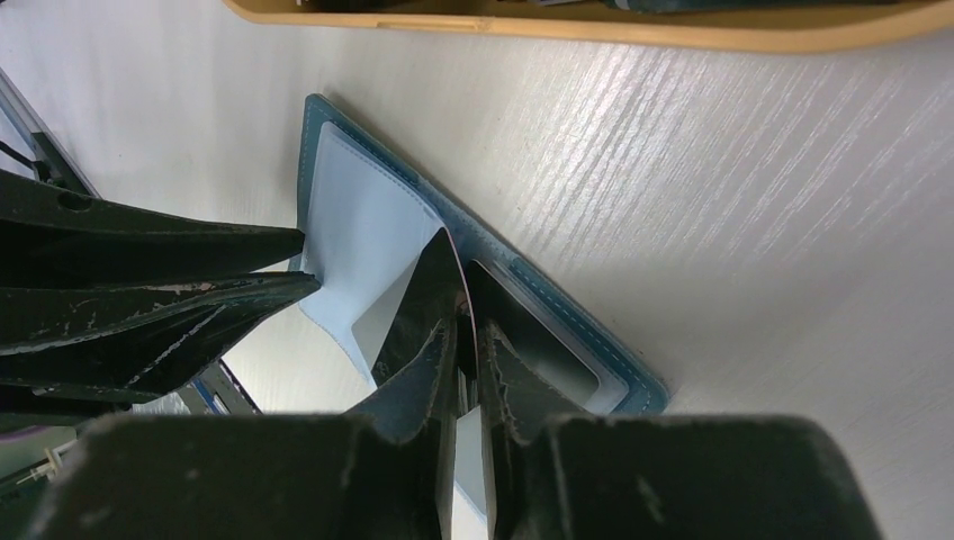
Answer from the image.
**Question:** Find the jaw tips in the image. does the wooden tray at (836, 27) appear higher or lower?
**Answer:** higher

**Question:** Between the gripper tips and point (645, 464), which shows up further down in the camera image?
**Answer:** point (645, 464)

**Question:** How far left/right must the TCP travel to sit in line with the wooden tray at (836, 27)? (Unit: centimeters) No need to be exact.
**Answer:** 4 cm right

